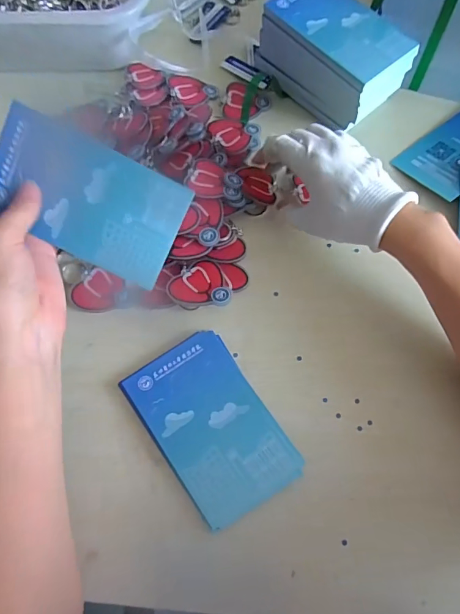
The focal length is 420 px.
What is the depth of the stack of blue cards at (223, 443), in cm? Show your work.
Edge pixels: (163, 353), (262, 503)
Actual size ≈ 14.3 cm
Size in pixels = √((262 - 163)² + (503 - 353)²) = 180 px
Distance = focal length · actual size / size in pixels = 420 · 14.3 / 180 = 33.4 cm
